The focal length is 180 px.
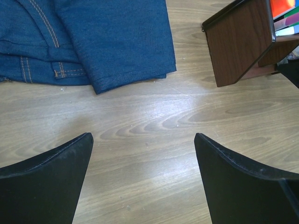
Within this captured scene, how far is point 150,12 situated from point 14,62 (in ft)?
0.714

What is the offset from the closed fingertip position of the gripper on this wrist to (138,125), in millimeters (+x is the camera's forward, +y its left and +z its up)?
(175, 14, -2)

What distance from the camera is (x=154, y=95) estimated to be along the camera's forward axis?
0.338 metres

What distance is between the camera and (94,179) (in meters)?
0.293

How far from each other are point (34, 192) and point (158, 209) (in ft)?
0.967

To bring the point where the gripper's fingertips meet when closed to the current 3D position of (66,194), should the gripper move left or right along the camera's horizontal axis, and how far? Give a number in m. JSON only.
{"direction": "left", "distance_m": 0.042}

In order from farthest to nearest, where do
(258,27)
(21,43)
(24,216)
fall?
(258,27), (21,43), (24,216)

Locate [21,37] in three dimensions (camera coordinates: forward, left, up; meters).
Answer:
(0.252, 0.180, 0.108)

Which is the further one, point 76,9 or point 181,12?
point 181,12

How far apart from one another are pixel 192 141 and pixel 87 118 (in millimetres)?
202

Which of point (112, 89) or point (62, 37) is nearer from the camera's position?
point (62, 37)

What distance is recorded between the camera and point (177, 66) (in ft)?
1.174

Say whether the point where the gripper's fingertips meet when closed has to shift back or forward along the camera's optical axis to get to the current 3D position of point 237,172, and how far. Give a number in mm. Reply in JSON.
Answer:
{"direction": "back", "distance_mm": 72}

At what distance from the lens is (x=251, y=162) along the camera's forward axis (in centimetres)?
8.5

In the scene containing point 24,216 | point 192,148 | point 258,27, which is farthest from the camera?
point 192,148

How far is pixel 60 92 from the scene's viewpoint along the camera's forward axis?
11.07 inches

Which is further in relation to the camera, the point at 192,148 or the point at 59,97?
the point at 192,148

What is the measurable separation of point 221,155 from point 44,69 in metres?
0.271

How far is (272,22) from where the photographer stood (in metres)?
0.264

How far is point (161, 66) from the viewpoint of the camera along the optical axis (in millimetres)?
305

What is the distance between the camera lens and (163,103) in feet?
1.126

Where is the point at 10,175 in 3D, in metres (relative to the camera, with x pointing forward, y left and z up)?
(0.067, 0.052, -0.023)

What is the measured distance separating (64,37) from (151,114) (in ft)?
0.603

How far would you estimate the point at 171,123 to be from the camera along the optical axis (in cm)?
34.7

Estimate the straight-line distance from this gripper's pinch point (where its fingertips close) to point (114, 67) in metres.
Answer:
0.157

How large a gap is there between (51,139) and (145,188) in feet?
0.575

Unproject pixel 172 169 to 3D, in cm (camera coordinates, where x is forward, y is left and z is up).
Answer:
(34.3, -4.0, -10.3)
